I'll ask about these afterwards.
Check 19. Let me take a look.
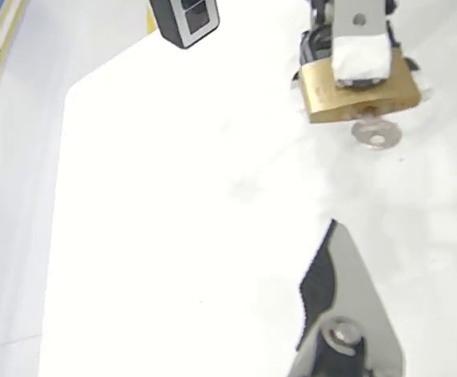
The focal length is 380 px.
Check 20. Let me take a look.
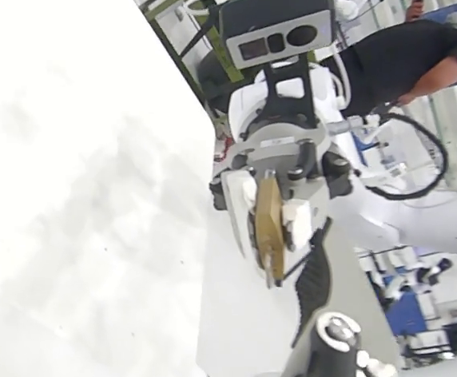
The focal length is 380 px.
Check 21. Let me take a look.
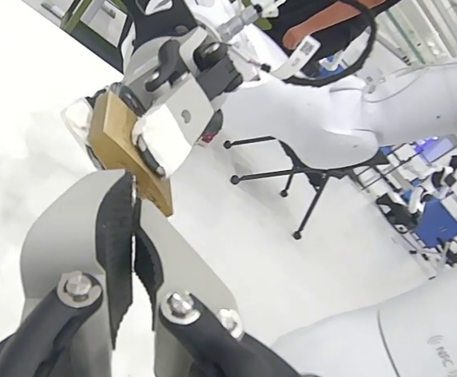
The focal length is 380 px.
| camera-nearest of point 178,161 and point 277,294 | point 178,161 |
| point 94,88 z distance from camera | 21.7 inches |
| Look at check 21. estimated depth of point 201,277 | 3.9 inches |
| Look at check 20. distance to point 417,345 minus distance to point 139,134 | 186.9 inches |
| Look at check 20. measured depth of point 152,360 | 14.3 inches |
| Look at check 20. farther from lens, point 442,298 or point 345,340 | point 442,298 |
